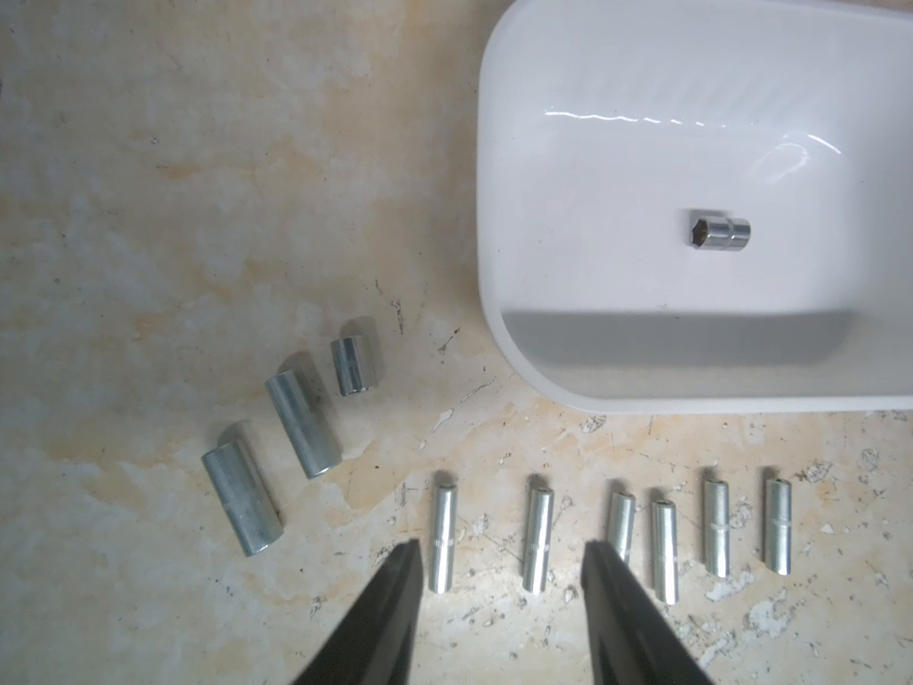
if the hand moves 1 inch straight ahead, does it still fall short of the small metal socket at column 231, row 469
Yes.

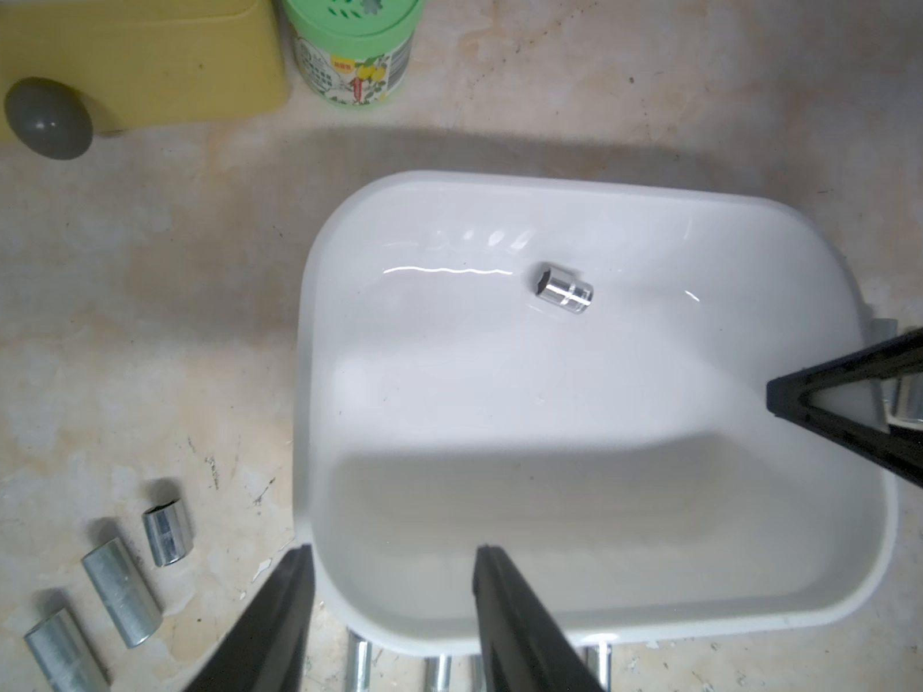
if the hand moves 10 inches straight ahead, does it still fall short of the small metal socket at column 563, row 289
No.

